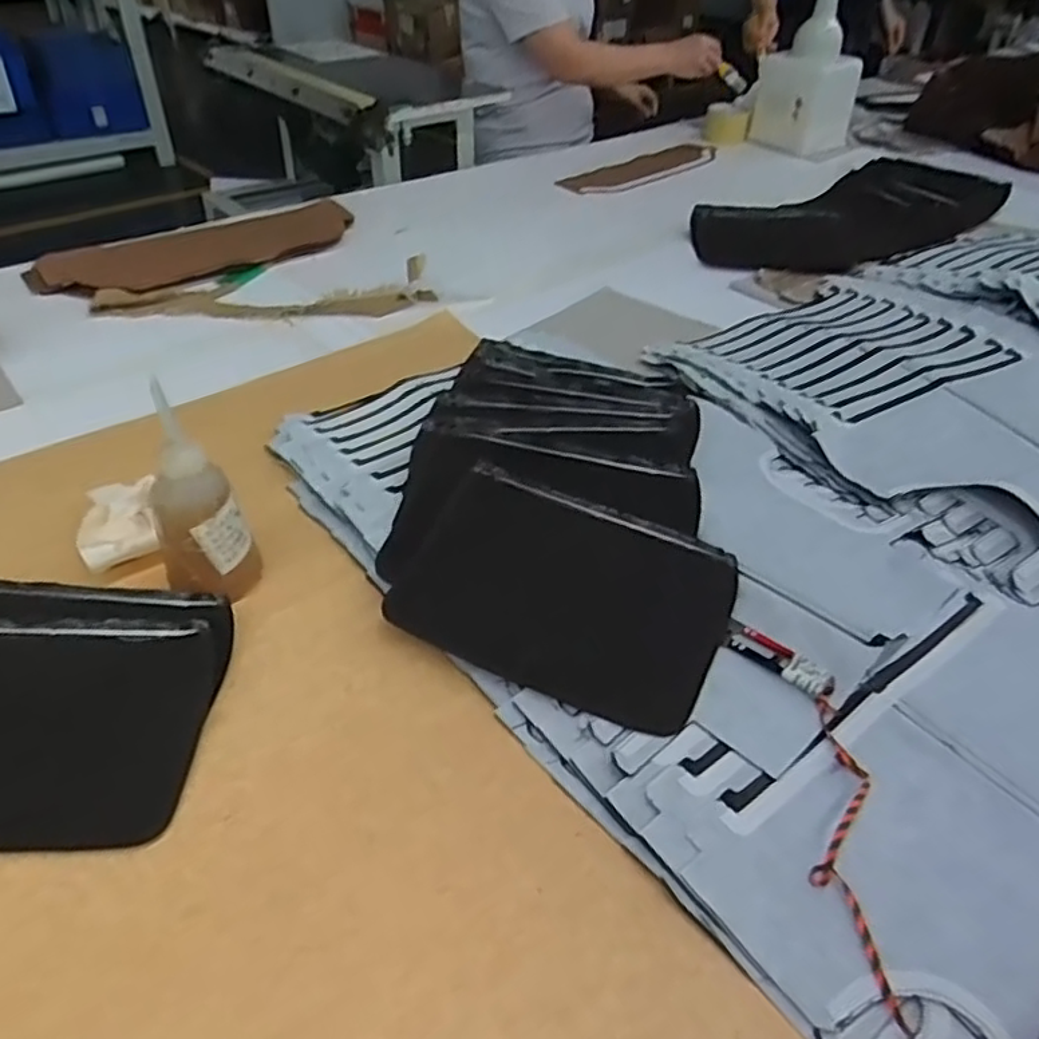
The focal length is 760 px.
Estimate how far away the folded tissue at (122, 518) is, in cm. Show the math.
Opposite edges: (114, 483), (114, 567)
True size ≈ 6.7 cm
Size in pixels = 567 - 483 = 84 px
Depth = focal length · true size / size in pixels = 760 · 6.7 / 84 = 60.6 cm
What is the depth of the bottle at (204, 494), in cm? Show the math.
Opposite edges: (154, 377), (205, 593)
True size ≈ 15.5 cm
Size in pixels = √((205 - 154)² + (593 - 377)²) = 222 px
Depth = focal length · true size / size in pixels = 760 · 15.5 / 222 = 53.1 cm
